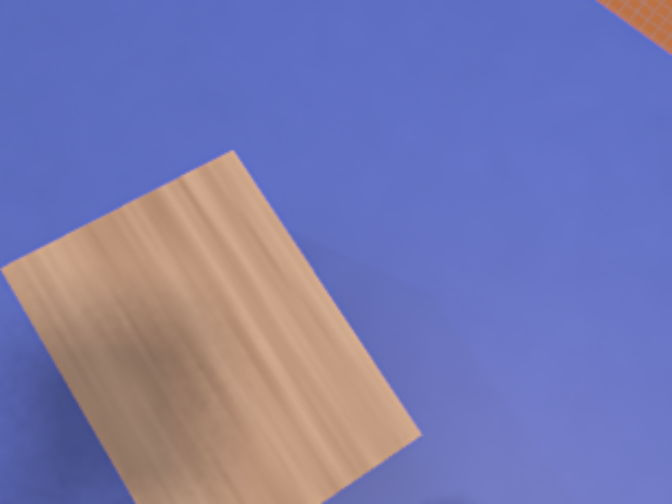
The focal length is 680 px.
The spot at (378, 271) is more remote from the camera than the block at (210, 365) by 43 millimetres.
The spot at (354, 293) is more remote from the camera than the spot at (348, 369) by 41 millimetres.
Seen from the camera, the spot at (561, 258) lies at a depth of 183 millimetres.
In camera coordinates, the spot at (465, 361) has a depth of 173 millimetres.
